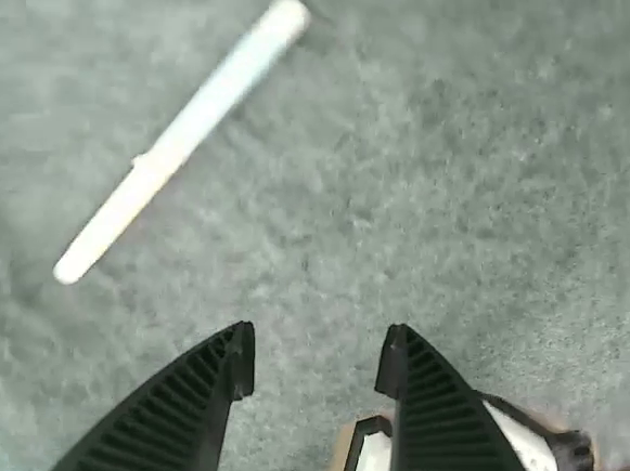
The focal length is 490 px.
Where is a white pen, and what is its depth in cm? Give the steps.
Pixel: (183, 136)
Opposite edges: (166, 129), (192, 152)
Span in the image = √((192 - 166)² + (152 - 129)²) = 35 px
Physical span ≈ 1.3 cm
Depth = focal length × physical span / span in the image = 490 × 1.3 / 35 = 18.2 cm
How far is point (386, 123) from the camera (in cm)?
19.1
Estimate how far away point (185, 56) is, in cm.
18.2
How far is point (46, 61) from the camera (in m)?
0.183
